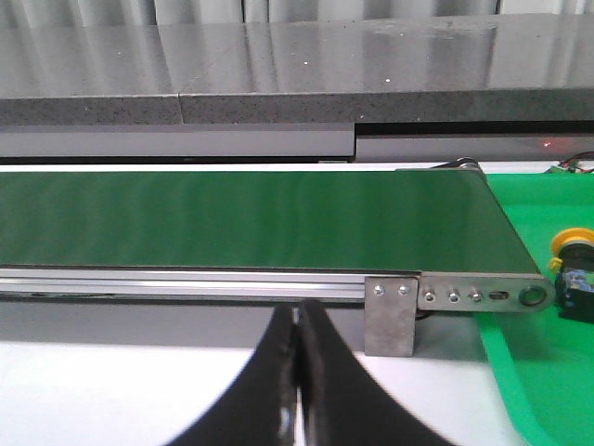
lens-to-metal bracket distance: 31 cm
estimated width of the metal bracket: 3 cm
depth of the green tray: 30 cm
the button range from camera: 35 cm
